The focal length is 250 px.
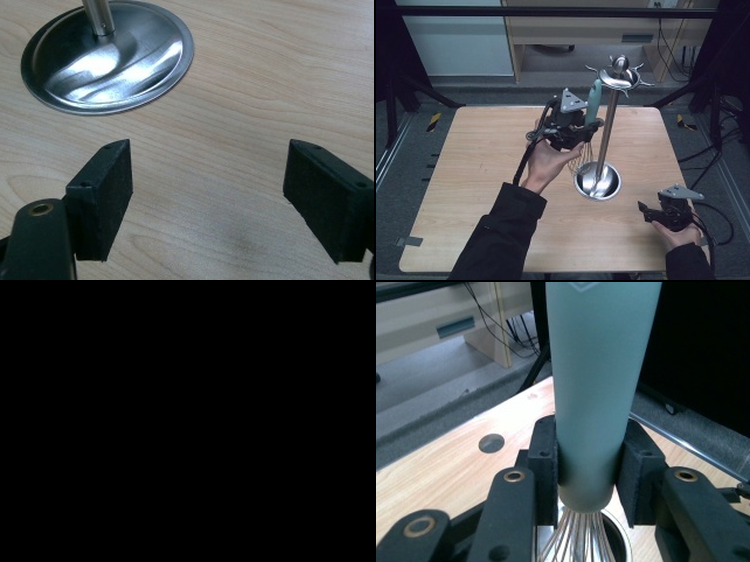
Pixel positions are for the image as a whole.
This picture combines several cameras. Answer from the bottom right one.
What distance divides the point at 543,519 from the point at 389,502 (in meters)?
0.42

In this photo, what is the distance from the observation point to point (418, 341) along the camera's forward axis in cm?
122.6

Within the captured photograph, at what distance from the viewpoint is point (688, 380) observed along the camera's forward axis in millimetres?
1172

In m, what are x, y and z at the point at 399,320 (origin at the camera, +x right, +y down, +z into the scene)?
(-0.738, -0.458, 1.126)

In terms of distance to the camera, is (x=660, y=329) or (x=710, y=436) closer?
(x=660, y=329)

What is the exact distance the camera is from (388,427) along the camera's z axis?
128.5cm

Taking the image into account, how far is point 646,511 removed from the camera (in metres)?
0.08

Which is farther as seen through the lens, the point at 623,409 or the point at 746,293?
the point at 746,293

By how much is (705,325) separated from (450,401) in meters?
1.30

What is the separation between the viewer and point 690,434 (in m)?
1.30

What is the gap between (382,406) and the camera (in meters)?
1.40

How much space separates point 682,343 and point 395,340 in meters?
1.29

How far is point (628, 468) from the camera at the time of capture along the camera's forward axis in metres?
0.09

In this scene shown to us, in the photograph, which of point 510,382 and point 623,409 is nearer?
point 623,409

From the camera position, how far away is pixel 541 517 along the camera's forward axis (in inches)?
3.15

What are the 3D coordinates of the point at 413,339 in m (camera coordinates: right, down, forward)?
(-0.724, -0.397, 1.201)

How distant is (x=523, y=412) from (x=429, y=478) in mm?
219

